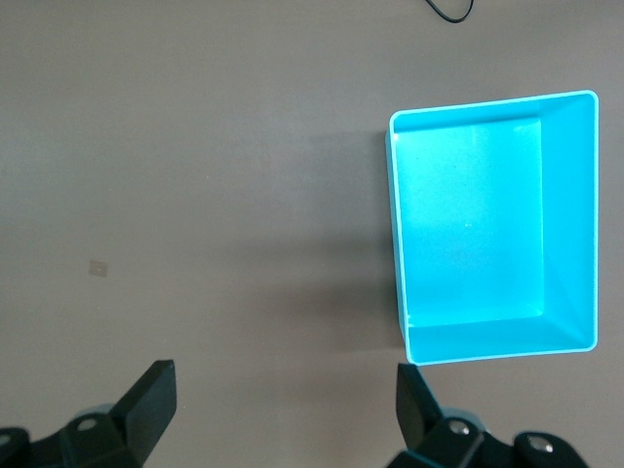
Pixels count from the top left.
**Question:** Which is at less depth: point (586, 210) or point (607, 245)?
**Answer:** Pretty sure it's point (586, 210).

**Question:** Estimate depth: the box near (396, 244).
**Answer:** Maybe 504 mm.

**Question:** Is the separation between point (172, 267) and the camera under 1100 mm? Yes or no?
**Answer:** yes

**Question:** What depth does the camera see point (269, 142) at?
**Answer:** Its depth is about 550 mm.

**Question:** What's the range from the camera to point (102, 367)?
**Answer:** About 604 mm.

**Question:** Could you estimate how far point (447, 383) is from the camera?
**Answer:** 587 mm.

